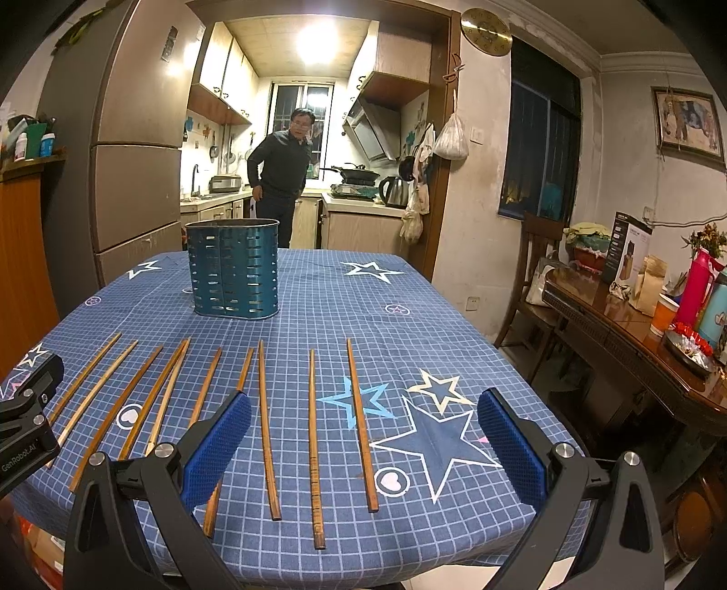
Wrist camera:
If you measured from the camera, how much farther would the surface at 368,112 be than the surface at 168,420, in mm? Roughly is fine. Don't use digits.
one thousand five hundred eighty-nine millimetres

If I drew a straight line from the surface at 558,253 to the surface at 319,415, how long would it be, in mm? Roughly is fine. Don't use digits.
one thousand nine hundred twenty-three millimetres

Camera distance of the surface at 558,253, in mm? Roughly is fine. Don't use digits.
one thousand five hundred twenty-two millimetres

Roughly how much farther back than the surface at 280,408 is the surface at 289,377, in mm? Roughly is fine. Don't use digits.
forty-four millimetres

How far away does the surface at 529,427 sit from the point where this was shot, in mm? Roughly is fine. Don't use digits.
seventy-four millimetres

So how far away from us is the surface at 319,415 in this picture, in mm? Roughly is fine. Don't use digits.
two hundred forty-nine millimetres

